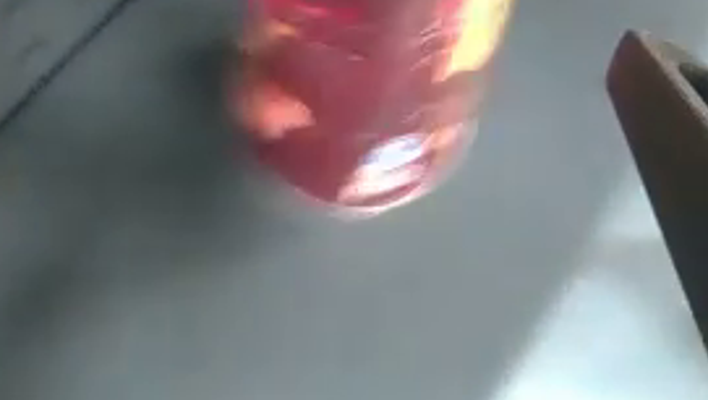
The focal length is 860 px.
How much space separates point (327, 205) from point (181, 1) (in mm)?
77

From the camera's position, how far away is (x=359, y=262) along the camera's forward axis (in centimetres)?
22.9

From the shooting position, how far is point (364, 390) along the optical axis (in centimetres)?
21.8

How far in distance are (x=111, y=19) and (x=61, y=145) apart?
1.69 inches

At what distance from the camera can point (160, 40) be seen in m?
0.244

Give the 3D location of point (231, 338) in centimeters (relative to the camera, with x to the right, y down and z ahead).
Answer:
(-3.1, 3.4, 21.6)

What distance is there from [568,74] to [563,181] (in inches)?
1.39

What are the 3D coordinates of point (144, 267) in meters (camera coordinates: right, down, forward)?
(-0.054, 0.018, 0.219)

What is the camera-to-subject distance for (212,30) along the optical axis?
0.248 meters

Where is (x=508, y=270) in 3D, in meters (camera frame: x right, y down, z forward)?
(0.039, 0.018, 0.236)

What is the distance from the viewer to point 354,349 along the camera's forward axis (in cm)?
22.1

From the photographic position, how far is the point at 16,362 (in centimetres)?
20.5

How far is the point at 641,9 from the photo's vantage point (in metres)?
0.276

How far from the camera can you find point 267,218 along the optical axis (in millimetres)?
229

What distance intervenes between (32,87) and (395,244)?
109mm

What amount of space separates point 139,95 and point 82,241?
4.6 centimetres

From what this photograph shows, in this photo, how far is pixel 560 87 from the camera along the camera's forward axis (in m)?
0.260
